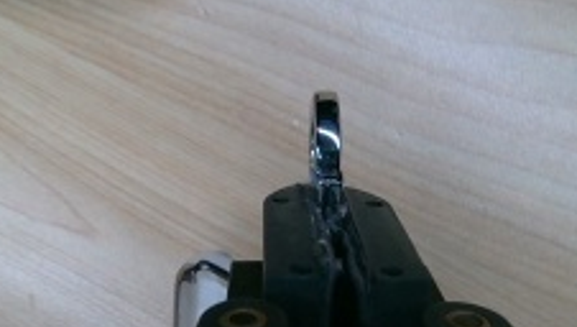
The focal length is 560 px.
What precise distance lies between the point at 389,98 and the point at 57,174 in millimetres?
111

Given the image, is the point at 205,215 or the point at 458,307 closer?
the point at 458,307

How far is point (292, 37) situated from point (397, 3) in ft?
0.115

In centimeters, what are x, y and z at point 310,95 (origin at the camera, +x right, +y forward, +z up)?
(0.7, 18.1, 2.1)

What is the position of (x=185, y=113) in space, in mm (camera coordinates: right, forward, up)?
(-34, 182, 16)

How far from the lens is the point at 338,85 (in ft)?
0.595

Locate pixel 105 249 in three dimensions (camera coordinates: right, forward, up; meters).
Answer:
(-0.059, 0.177, -0.028)

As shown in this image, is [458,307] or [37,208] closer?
[458,307]

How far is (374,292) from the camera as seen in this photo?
0.077 metres

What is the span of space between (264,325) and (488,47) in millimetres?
141

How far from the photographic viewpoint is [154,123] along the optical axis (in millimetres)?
182

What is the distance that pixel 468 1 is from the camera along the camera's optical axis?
0.183 metres

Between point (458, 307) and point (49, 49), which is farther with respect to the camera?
point (49, 49)

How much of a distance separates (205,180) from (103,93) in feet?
0.146

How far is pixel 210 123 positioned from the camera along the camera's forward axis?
18.1cm

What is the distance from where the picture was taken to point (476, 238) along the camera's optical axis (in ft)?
0.570

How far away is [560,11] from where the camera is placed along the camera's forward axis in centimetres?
18.2

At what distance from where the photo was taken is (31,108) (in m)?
0.184

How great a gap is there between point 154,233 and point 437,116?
0.322 feet

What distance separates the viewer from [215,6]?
186 mm

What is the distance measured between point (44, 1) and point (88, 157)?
54 mm
